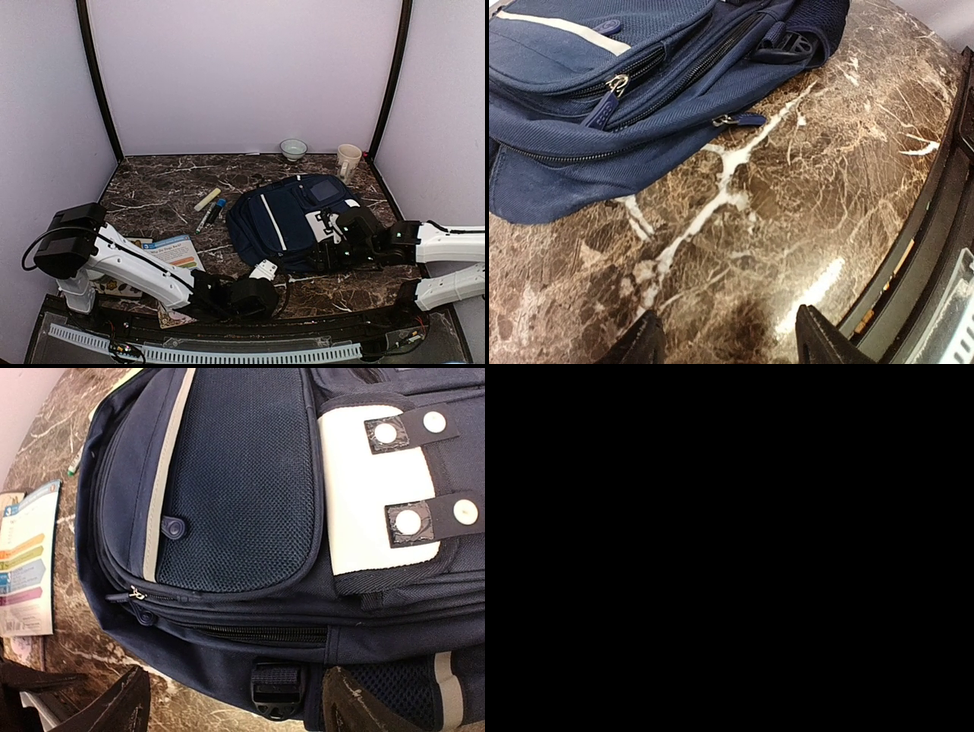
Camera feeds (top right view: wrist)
Would you say the black metal rail at [935, 228] is left or right of the gripper? right
Approach-axis distance from fingertips to the black metal rail at [935, 228], please. 57 mm
